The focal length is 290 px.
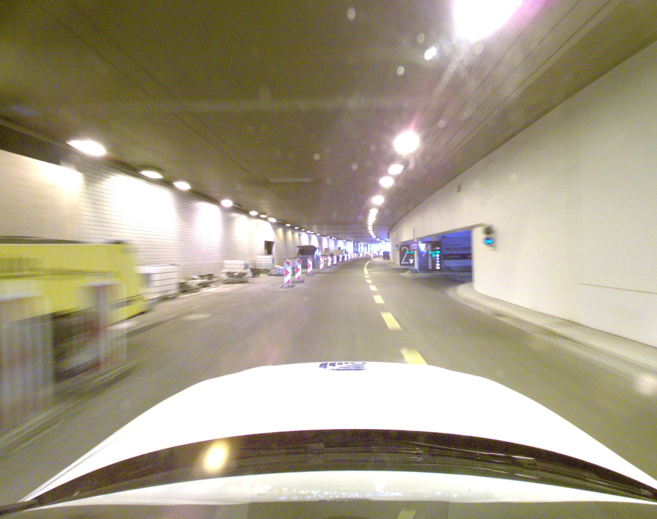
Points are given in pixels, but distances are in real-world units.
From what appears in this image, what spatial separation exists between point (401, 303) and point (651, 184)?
5758 millimetres

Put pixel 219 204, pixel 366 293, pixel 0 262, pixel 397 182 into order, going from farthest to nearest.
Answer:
pixel 219 204
pixel 397 182
pixel 366 293
pixel 0 262

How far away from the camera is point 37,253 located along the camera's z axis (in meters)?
3.60

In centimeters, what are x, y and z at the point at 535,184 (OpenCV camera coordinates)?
(477, -171, 655)

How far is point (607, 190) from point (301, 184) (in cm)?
1002

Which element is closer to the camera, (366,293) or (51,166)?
(51,166)

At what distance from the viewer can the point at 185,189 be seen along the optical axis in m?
13.5

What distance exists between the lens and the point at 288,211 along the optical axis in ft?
66.9

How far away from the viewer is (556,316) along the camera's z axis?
19.8ft

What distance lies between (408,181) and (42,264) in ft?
37.1

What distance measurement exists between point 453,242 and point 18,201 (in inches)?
788

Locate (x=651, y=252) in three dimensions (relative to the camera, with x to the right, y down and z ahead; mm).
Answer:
(4682, -103, 4081)

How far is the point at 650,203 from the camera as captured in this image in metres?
4.04

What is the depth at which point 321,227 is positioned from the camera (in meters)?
35.0

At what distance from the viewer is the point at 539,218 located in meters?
6.50

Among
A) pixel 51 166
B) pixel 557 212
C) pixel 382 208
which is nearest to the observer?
pixel 557 212

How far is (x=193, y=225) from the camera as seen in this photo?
557 inches

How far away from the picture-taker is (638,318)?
14.2 ft

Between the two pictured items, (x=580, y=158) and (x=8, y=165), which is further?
(x=8, y=165)

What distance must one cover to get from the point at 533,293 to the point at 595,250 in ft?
6.75

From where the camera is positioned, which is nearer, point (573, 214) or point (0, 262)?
point (0, 262)

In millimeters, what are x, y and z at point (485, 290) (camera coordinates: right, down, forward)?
(5051, 982, 9303)

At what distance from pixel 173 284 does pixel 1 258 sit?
24.4ft
